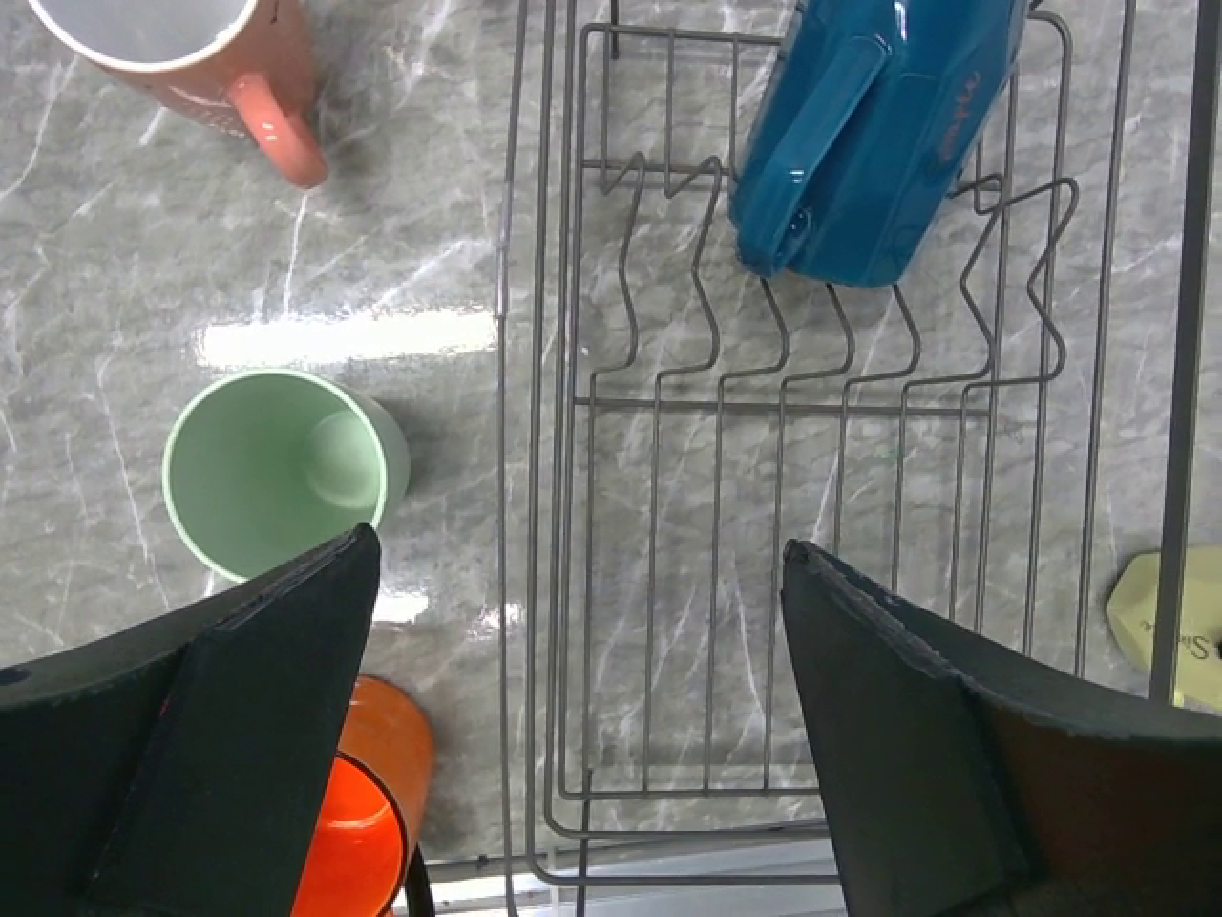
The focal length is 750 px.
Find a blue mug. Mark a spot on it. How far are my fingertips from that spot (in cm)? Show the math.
Where the fingertips would meet: pixel (578, 552), depth ≈ 14.9 cm
Blue mug: pixel (884, 86), depth ≈ 23.7 cm
Ahead = object depth − fingertip depth = 23.7 − 14.9 = 8.8 cm
Right of the fingertips ≈ 9.4 cm
Down from the fingertips ≈ -13.8 cm
Straight-line distance = √(ahead² + right² + down²) = √(8.8² + 9.4² + (-13.8)²) = 18.9 cm
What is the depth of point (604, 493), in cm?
37.6
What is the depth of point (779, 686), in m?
0.390
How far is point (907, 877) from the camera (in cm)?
8.7
